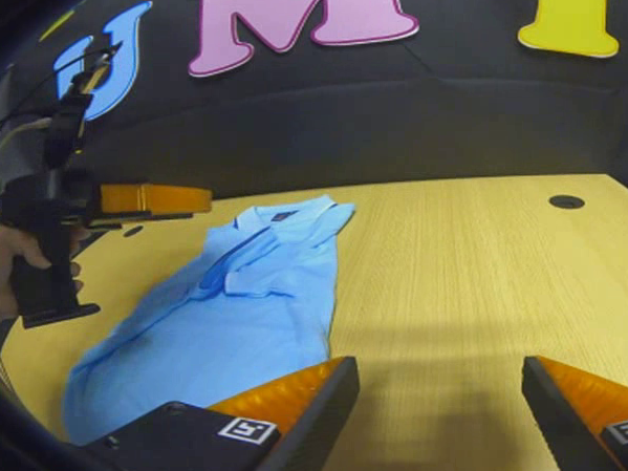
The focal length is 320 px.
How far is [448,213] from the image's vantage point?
42.6 cm

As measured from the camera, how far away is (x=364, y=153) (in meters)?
0.579

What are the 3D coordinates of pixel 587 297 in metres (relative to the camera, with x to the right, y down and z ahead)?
(0.238, 0.064, 0.199)

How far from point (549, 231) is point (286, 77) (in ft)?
1.628

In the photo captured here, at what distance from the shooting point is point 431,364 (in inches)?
8.17

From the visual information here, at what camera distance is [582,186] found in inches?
15.73

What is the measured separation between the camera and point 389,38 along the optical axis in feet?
1.262

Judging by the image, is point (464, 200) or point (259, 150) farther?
point (259, 150)

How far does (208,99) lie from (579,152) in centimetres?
73.3

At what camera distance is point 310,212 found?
0.541 m

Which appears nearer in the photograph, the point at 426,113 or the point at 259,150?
the point at 426,113

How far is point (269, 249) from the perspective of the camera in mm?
456

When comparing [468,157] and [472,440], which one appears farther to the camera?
[468,157]

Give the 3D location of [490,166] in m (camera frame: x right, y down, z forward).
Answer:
(0.317, -0.153, 0.513)

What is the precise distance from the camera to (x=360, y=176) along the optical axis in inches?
24.48

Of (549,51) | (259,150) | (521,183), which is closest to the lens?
(549,51)

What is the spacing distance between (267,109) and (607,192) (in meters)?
0.637

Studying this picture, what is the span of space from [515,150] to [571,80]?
19.5 cm

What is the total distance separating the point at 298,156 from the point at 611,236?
0.565 meters

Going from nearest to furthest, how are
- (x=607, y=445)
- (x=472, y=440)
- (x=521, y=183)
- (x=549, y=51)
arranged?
(x=607, y=445) → (x=472, y=440) → (x=549, y=51) → (x=521, y=183)

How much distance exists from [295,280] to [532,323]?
25.3 cm

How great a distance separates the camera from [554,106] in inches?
14.76

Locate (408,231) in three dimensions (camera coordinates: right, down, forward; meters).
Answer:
(0.125, -0.006, 0.408)
